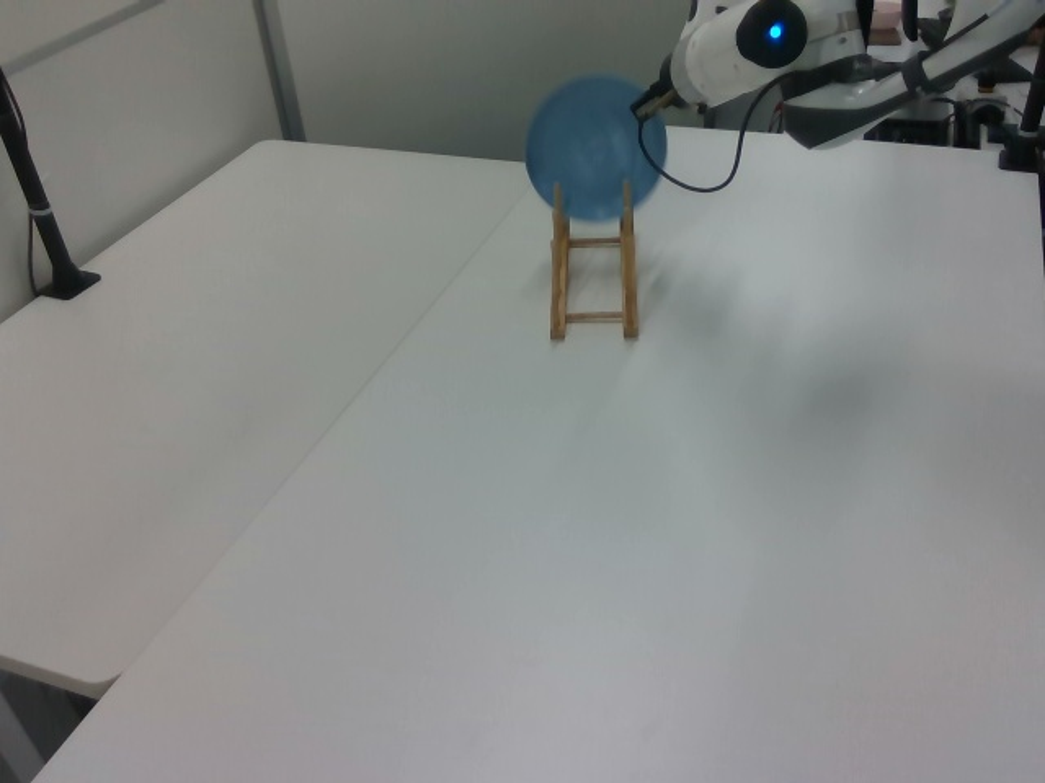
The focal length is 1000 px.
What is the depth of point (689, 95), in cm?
115.2
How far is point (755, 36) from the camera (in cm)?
100.5
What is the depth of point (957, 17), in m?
0.957
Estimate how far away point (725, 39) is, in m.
1.026
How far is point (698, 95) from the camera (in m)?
1.137
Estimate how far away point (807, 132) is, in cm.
109.0
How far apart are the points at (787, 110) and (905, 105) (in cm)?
12.6
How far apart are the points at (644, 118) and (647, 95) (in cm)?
6.2
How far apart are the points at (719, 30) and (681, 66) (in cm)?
9.6
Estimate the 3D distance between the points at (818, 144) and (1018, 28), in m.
0.224
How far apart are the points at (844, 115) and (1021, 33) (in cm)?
18.0
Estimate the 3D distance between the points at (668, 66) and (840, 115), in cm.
22.7
